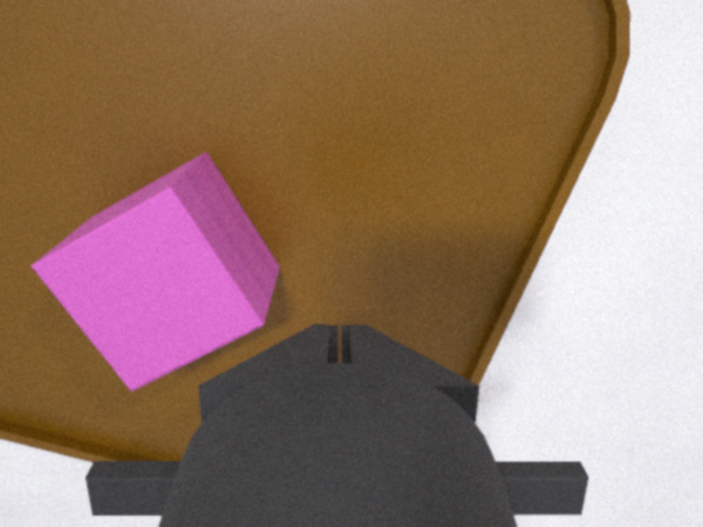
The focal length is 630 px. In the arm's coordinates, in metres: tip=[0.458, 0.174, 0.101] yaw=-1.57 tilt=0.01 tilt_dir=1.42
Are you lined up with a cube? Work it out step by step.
Cube: at (164, 273)
Spot straight below the gripper: (343, 243)
Offset right in the picture: about -0.060 m
Offset up in the picture: about 0.009 m (measured parallel to the ground, though from here the point appears below the landing spot)
Picture right, in the arm's axes = (cos(yaw), sin(yaw)) = (cos(-1.57), sin(-1.57)) = (0.001, -1.000)
Picture up, in the arm's axes = (-sin(yaw), cos(yaw)) = (1.000, 0.001)
Move = offset right * picture right + offset up * picture up = -0.060 * (0.001, -1.000) + 0.009 * (1.000, 0.001) = (0.009, 0.060) m
New position = tip + move = (0.458, 0.174) + (0.009, 0.060) = (0.467, 0.234) m
Distance to move = sqrt(0.009^2 + 0.060^2) = 0.061 m
Lined up (within 0.02 m)? 0.061 >= 0.02, so no
